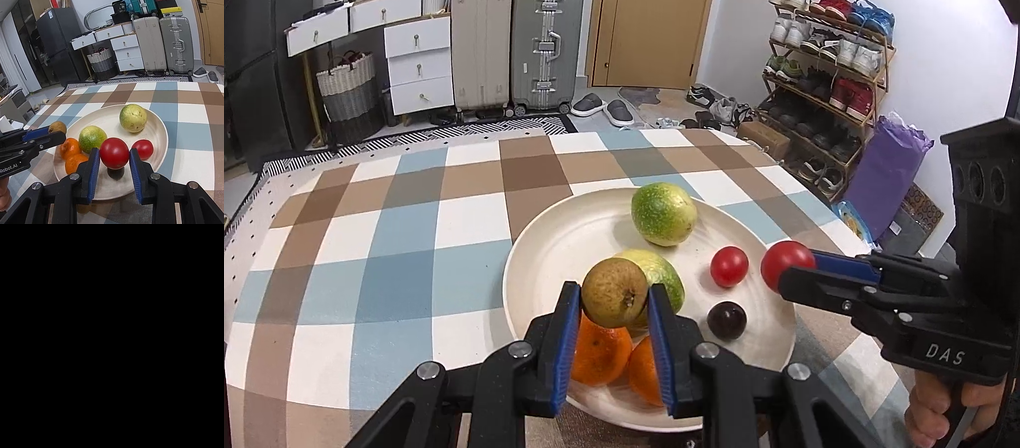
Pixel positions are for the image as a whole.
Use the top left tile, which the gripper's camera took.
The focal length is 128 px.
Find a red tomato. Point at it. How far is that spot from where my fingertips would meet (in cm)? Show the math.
Where the fingertips would meet: pixel (115, 156), depth ≈ 12.9 cm
Red tomato: pixel (114, 152), depth ≈ 11.8 cm
Forward = object depth − fingertip depth = 11.8 − 12.9 = -1.1 cm
Right of the fingertips ≈ -0.1 cm
Down from the fingertips ≈ -0.7 cm
Total distance = √(forward² + right² + down²) = √((-1.1)² + (-0.1)² + (-0.7)²) = 1.3 cm
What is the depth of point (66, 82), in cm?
215.9
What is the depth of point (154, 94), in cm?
32.0
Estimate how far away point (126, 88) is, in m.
0.392
